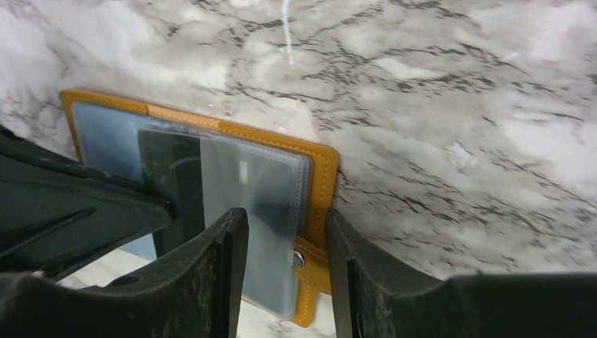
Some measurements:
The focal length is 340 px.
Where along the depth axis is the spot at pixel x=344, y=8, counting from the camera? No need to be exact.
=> 12 cm
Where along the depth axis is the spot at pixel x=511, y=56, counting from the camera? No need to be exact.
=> 10 cm
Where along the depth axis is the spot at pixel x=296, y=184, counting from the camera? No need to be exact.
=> 15 cm
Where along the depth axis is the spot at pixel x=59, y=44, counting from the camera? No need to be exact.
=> 18 cm
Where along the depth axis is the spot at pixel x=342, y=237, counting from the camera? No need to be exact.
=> 11 cm
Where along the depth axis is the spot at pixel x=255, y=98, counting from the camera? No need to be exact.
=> 15 cm
